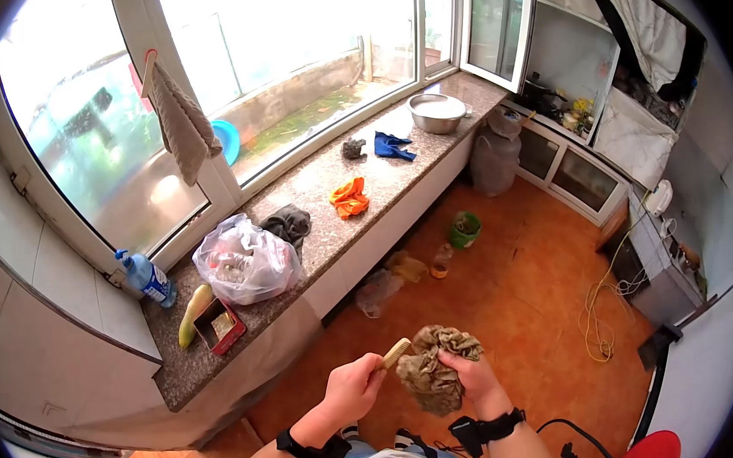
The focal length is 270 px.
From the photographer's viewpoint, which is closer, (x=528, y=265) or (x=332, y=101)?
(x=528, y=265)

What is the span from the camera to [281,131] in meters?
2.577

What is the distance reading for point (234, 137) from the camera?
2.211 metres

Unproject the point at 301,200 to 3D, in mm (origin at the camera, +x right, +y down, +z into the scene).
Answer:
(-226, -102, 911)

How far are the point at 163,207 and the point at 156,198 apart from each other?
0.105 metres

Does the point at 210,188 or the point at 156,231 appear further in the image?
the point at 156,231

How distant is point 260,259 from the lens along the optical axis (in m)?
0.556

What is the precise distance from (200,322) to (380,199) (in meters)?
0.677

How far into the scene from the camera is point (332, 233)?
81.2 centimetres

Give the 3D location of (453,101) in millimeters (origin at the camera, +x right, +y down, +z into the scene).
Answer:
(395, -578, 1070)

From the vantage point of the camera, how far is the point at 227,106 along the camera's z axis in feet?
7.045

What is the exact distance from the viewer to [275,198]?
93.5cm

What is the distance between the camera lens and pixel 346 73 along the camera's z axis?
3.005 m

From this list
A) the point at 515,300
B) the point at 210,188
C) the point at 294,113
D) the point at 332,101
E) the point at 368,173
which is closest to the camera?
the point at 210,188

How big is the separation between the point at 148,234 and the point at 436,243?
2148 millimetres

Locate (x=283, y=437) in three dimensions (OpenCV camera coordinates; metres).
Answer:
(-0.115, 0.293, 0.276)

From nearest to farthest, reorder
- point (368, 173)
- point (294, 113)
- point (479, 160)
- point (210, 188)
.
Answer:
point (210, 188) < point (368, 173) < point (479, 160) < point (294, 113)

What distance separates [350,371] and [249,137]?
9.465ft

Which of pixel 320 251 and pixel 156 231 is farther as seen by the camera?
pixel 156 231

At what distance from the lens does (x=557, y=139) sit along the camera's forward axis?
1479 millimetres

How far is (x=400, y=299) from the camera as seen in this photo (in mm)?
1388

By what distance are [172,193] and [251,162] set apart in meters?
0.807

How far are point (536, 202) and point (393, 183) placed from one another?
147.0 cm
